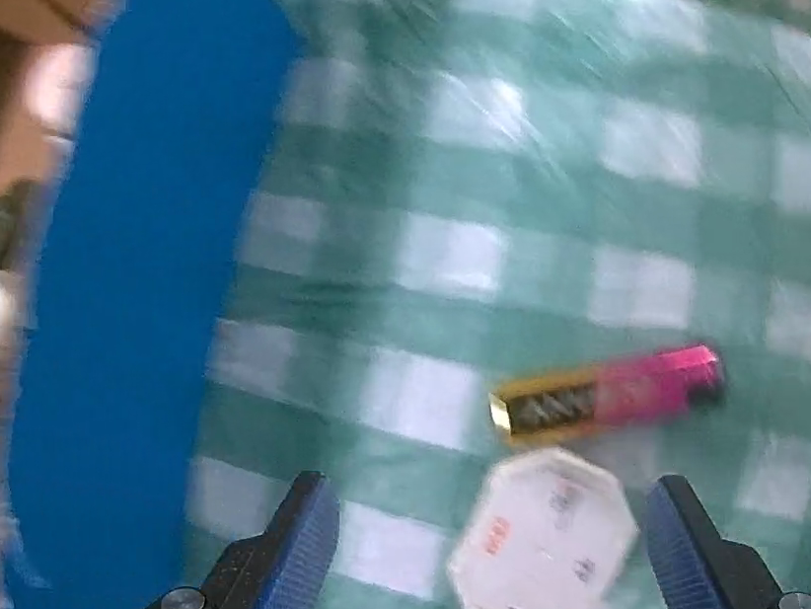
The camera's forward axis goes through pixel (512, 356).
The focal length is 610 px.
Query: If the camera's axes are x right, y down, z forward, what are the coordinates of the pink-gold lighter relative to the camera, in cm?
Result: (4.7, 2.0, 20.2)
